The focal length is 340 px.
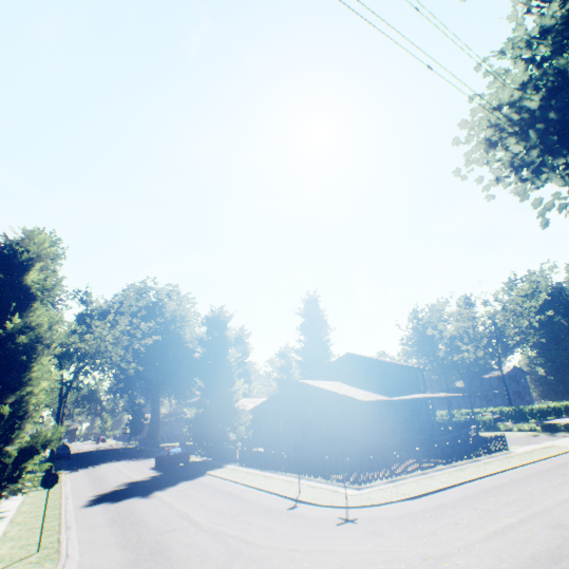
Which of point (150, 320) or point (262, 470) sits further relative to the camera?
point (150, 320)

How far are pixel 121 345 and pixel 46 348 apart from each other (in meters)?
18.5

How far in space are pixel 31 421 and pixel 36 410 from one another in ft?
3.78

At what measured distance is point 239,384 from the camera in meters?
36.6

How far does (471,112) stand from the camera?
985 cm

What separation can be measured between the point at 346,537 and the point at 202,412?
2545 cm

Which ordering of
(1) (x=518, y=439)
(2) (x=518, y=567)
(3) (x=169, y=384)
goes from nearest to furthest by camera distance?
(2) (x=518, y=567)
(1) (x=518, y=439)
(3) (x=169, y=384)

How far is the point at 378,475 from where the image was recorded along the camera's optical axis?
17.8 meters

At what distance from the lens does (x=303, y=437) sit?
97.5 ft

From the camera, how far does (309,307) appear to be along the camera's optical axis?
210 ft

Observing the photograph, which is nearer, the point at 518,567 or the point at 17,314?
the point at 518,567

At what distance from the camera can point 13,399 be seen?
1965 cm

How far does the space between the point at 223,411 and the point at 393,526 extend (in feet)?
84.9

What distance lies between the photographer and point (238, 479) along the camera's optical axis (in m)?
21.4

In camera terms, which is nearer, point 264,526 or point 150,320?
point 264,526

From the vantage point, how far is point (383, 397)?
100 feet

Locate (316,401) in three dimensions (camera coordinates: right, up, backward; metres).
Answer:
(2.94, -10.49, -29.80)

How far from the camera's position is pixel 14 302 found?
21.4 m

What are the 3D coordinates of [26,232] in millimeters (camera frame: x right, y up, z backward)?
(-16748, 3338, -23327)

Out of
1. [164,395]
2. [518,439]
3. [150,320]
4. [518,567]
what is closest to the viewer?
[518,567]

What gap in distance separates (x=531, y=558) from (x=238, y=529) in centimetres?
908

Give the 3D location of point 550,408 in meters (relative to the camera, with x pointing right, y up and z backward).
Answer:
(45.72, -21.26, -54.74)

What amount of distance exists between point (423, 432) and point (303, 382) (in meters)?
15.6
